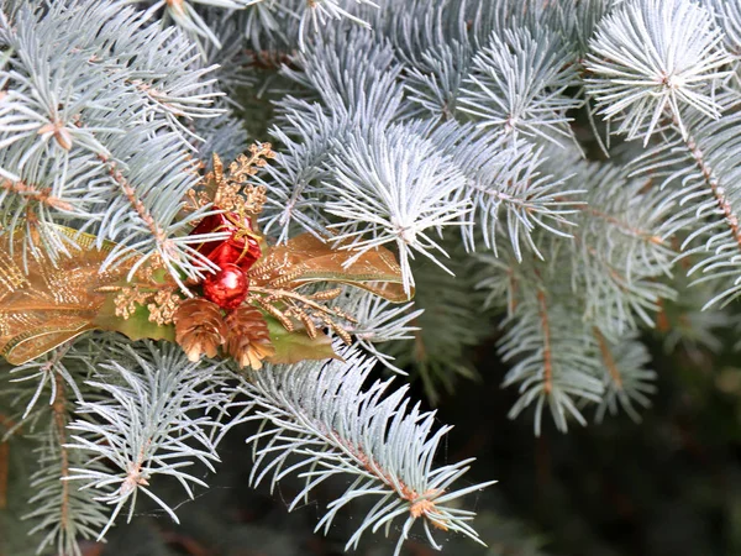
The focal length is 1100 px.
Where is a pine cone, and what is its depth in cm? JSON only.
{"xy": [199, 328], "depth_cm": 41.7}
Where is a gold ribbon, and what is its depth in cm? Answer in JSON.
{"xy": [329, 267], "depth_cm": 44.0}
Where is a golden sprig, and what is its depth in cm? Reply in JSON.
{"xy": [303, 309], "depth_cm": 44.3}
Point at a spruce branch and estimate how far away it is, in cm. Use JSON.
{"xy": [147, 425], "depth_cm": 40.5}
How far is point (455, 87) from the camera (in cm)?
49.4
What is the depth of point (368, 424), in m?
0.42
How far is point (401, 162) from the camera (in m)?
0.42
